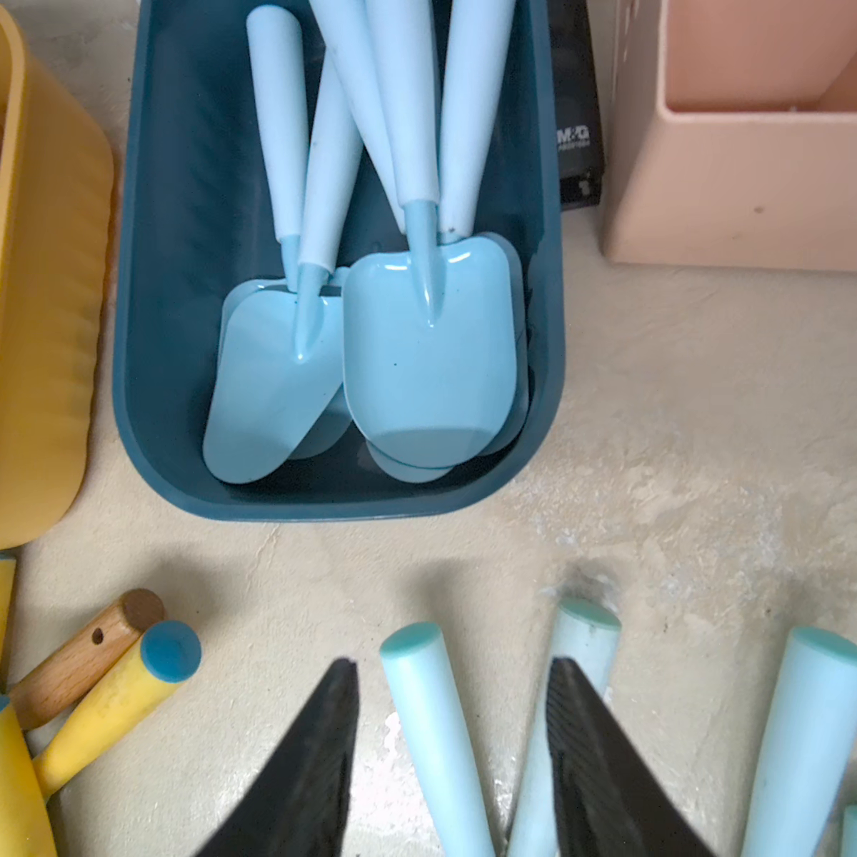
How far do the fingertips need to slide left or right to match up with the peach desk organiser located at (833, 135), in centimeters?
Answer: Close to 10.6 cm to the right.
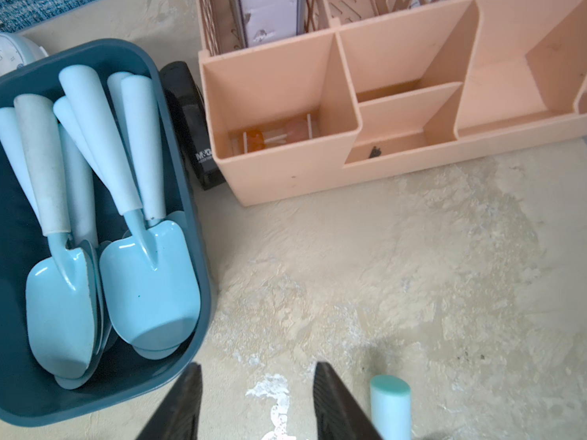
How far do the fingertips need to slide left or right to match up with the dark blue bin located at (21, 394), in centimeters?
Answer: Close to 16.1 cm to the left.
